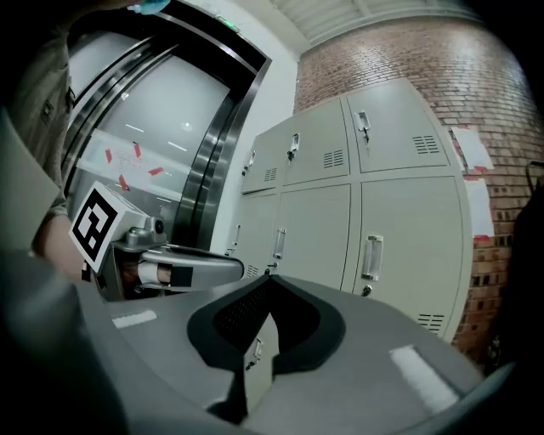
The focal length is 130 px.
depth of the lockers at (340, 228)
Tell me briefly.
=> 33 cm from the camera.
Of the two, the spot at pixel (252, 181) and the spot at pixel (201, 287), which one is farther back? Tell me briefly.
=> The spot at pixel (252, 181) is further away.
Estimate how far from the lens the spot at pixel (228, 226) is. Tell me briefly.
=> Estimated at 72 cm.
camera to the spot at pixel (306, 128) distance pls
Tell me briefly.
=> 52 cm from the camera.
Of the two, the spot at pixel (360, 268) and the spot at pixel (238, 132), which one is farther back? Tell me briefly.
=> The spot at pixel (238, 132).
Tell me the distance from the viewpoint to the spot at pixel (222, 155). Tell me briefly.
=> 68 cm or so.
